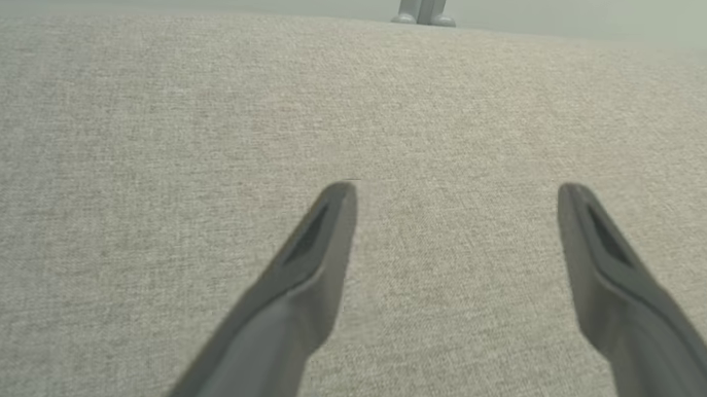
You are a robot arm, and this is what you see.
sensor-to-point at (x=669, y=379) distance: 6 cm.
sensor-to-point at (x=24, y=386) distance: 15 cm.
proximity winner the point at (x=276, y=92) vs the point at (x=15, y=131): The point at (x=15, y=131).
the point at (x=24, y=386) to the point at (x=669, y=379) dist: 16 cm.
